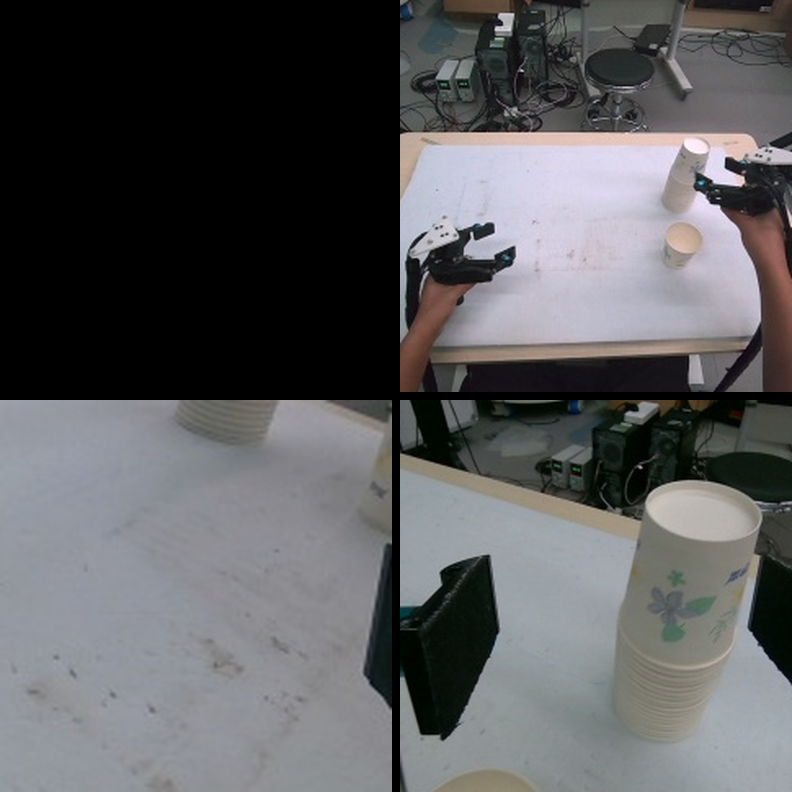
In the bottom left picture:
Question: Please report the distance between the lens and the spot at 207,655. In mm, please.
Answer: 246 mm

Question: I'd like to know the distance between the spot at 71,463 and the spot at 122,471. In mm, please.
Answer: 31 mm

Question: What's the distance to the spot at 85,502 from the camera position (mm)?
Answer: 320 mm

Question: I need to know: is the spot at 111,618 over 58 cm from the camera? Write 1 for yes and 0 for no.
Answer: 0

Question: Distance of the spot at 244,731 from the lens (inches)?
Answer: 8.5 in

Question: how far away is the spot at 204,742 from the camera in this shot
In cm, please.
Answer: 20.7 cm

